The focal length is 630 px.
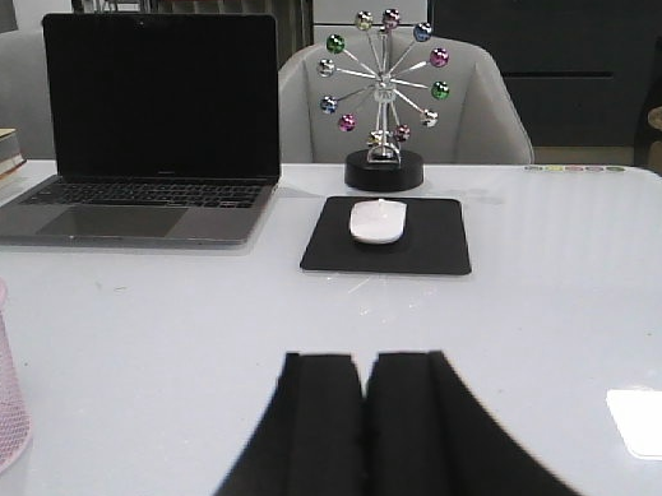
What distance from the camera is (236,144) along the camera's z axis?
82.4cm

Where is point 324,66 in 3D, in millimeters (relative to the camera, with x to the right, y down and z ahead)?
(-8, -230, 795)

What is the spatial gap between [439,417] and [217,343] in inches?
15.98

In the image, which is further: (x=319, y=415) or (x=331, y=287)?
(x=331, y=287)

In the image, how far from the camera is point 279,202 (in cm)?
77.3

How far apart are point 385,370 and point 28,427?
35.4 centimetres

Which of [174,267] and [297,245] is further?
[297,245]

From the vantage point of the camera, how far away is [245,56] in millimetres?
792

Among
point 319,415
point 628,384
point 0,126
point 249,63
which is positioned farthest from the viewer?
point 0,126

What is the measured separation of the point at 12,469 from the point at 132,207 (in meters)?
0.404

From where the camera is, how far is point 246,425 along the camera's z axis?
1.321 ft

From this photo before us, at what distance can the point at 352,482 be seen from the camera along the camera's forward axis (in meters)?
0.083

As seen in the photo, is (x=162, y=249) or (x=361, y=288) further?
(x=162, y=249)

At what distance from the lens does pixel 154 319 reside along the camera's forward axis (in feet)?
1.714

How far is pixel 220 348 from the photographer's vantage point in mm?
481

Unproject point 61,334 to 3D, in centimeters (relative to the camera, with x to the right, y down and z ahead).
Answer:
(-21.0, 6.8, 50.5)

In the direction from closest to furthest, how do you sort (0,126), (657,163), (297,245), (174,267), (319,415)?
(319,415) → (174,267) → (297,245) → (0,126) → (657,163)

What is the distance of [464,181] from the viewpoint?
831 millimetres

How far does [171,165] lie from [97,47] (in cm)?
17.0

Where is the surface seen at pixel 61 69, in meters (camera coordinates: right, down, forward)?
(-0.345, -0.229, 0.820)

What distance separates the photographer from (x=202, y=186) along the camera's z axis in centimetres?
79.9

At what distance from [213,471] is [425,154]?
0.735 metres

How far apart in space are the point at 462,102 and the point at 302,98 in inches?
10.21
